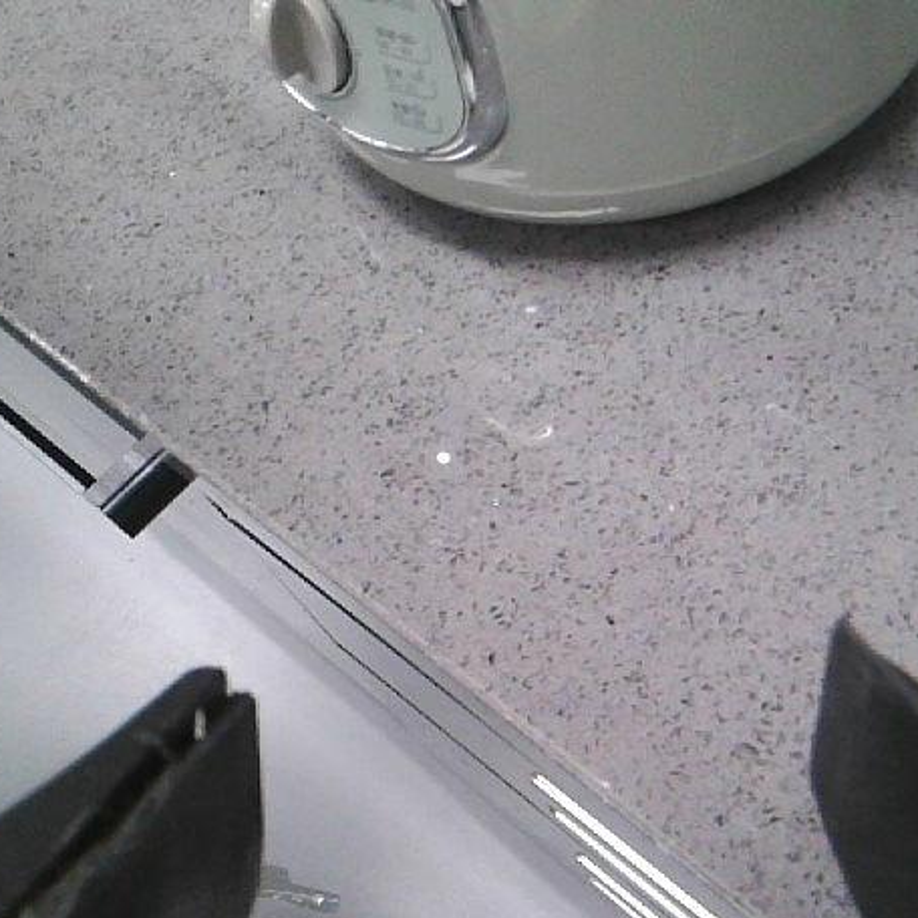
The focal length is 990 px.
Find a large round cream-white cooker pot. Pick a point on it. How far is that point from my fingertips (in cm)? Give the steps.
Where the fingertips would meet: at (536, 732), depth ≈ 11.7 cm
Large round cream-white cooker pot: at (510, 109), depth ≈ 29.1 cm
Ahead = object depth − fingertip depth = 29.1 − 11.7 = 17.4 cm
Right of the fingertips ≈ -0.3 cm
Down from the fingertips ≈ -13.4 cm
Total distance = √(ahead² + right² + down²) = √(17.4² + (-0.3)² + (-13.4)²) = 22.0 cm
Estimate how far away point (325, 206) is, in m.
0.378
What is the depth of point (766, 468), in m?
0.295
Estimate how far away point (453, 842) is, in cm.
103.5
